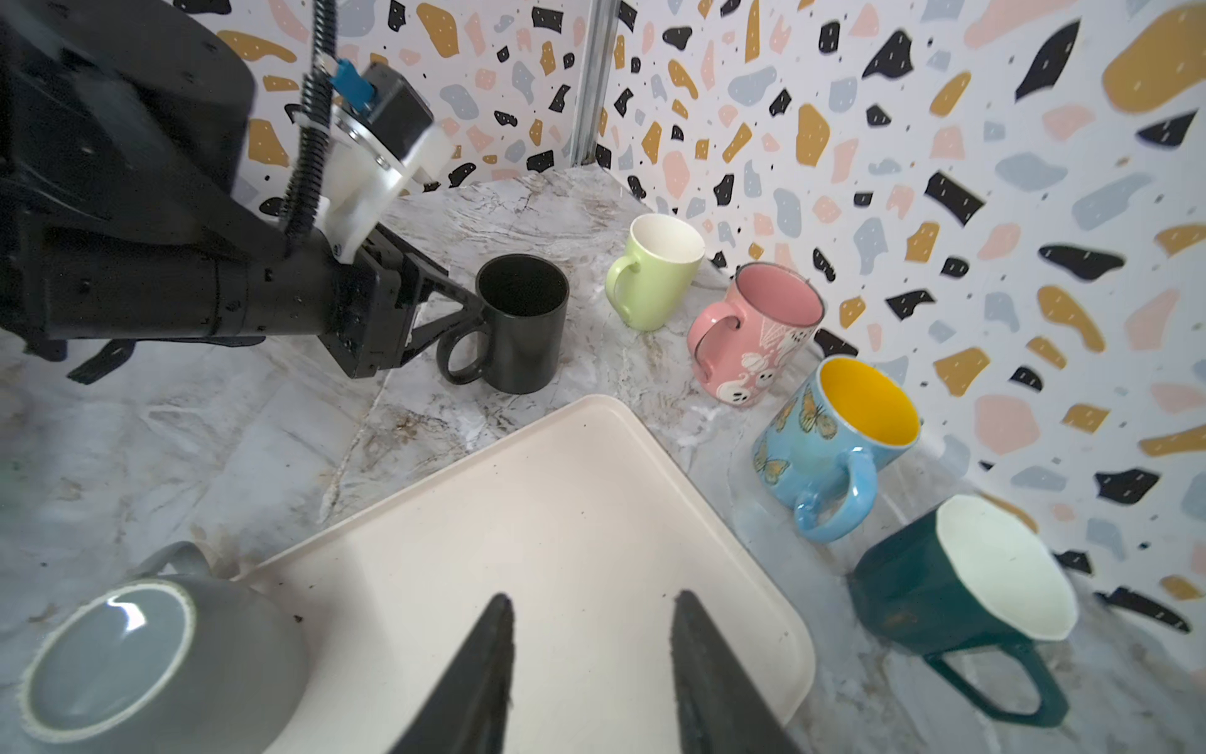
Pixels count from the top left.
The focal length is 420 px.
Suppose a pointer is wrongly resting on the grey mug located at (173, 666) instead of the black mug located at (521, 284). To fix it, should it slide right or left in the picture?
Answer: right
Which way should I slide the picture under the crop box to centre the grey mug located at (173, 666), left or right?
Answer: right
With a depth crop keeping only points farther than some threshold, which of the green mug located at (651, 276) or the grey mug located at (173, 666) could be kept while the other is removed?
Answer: the green mug
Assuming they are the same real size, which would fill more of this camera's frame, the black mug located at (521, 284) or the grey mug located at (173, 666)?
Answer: the grey mug
